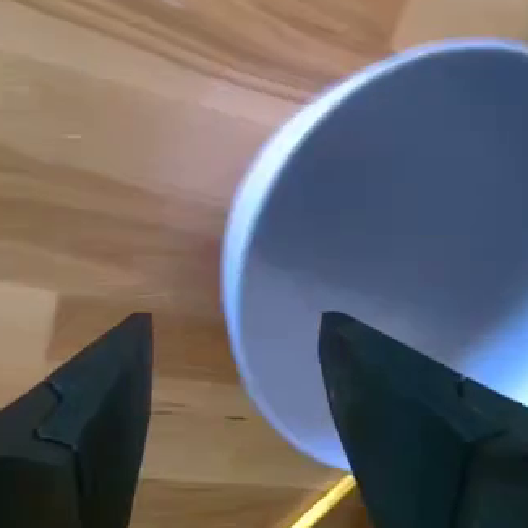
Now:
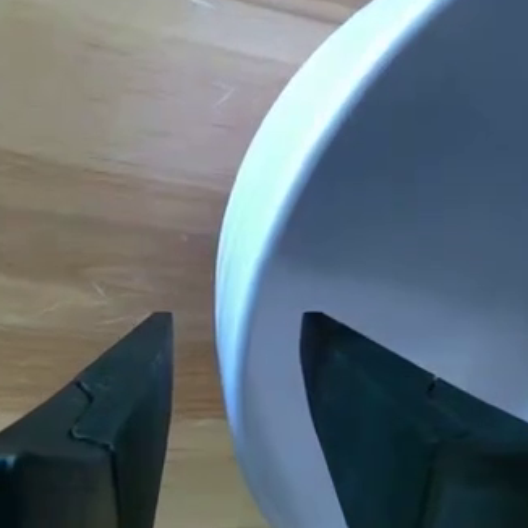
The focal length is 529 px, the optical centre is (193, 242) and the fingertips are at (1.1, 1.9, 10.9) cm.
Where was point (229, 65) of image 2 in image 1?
[231, 125]
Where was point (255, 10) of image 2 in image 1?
[250, 92]
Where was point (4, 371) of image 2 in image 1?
[65, 329]
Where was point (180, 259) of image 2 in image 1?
[194, 254]
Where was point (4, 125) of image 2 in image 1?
[86, 154]
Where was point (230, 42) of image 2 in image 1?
[233, 111]
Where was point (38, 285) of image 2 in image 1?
[95, 265]
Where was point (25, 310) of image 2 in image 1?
[85, 282]
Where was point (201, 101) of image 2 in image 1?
[211, 147]
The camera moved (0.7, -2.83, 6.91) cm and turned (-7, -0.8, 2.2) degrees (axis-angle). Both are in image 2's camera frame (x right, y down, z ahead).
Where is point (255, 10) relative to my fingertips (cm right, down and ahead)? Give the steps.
In image 1: (250, 92)
Lens distortion: small
Without the rotation = (250, 92) rotated by (7, 0.8, -2.2) degrees = (253, 17)
Parallax in y = 17 - 10 = 7 px, too small to triangulate
Depth by eye ≈ 13.6 cm
Right of the camera = (x - centre x) × depth / focal length = (255 - 193) × 13.6 / 529 = 1.6 cm
Down from the camera = (y - centre y) × depth / focal length = (10 - 242) × 13.6 / 529 = -6.0 cm
Offset = (right, down, depth) - fingertips = (1.6, -6.0, 13.6) - (1.1, 1.9, 10.9) = (0.5, -7.9, 2.7) cm
Would the fingertips close on that exact spot? no
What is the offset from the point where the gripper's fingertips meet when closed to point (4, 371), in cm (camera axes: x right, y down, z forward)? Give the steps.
In image 1: (65, 329)
Lens distortion: small
Without the rotation = (65, 329) rotated by (7, 0.8, -2.2) degrees = (77, 268)
Parallax in y = 268 - 371 = -103 px
Pixels from centre = 268 - 242 = 26 px
Depth = (focal length × move down - pixels from centre × move ahead) / parallax = (529 × (-2.83) - 26 × 6.91) / (-103) = (-1497.07 - 179.66) / (-103) = -1676.73 / (-103) = 16.3 cm
Right of the camera = (x - centre x) × depth / focal length = (4 - 193) × 16.3 / 529 = -5.8 cm
Down from the camera = (y - centre y) × depth / focal length = (371 - 242) × 16.3 / 529 = 4.0 cm
Offset = (right, down, depth) - fingertips = (-5.8, 4.0, 16.3) - (1.1, 1.9, 10.9) = (-6.9, 2.1, 5.4) cm
Would the fingertips close on that exact spot? no
